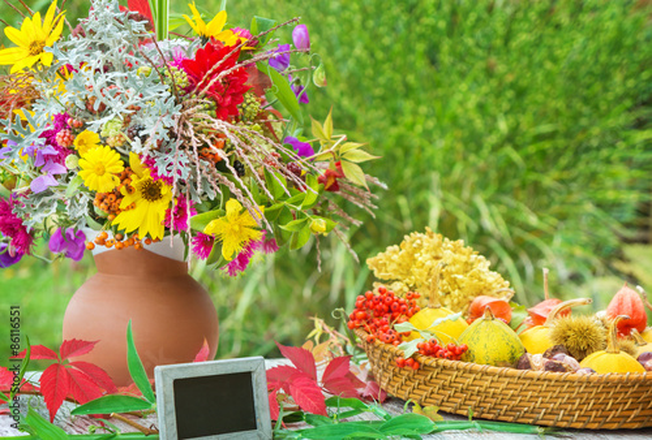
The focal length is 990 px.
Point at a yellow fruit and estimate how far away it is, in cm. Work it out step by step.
Pixel: (543, 332)
Edges: (526, 349), (590, 298)
Size in the image = √((590 − 526)² + (349 − 298)²) = 82 px
Real size ≈ 9.1 cm
Depth = focal length × real size / size in the image = 990 × 9.1 / 82 = 109.9 cm
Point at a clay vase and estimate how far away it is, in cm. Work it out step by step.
Pixel: (148, 310)
Edges: (67, 309), (217, 316)
Size in the image = √((217 − 67)² + (316 − 309)²) = 150 px
Real size ≈ 16.4 cm
Depth = focal length × real size / size in the image = 990 × 16.4 / 150 = 108.2 cm
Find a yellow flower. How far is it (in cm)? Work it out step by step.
Pixel: (144, 202)
Edges: (136, 154), (145, 236)
Size in the image = √((145 − 136)² + (236 − 154)²) = 82 px
Real size ≈ 8.4 cm
Depth = focal length × real size / size in the image = 990 × 8.4 / 82 = 101.4 cm
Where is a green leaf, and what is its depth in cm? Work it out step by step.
Pixel: (112, 405)
Edges: (71, 412), (153, 404)
Size in the image = √((153 − 71)² + (412 − 404)²) = 82 px
Real size ≈ 8.0 cm
Depth = focal length × real size / size in the image = 990 × 8.0 / 82 = 96.6 cm
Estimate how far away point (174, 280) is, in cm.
110.8
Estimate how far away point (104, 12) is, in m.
1.005
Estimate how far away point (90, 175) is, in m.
0.976
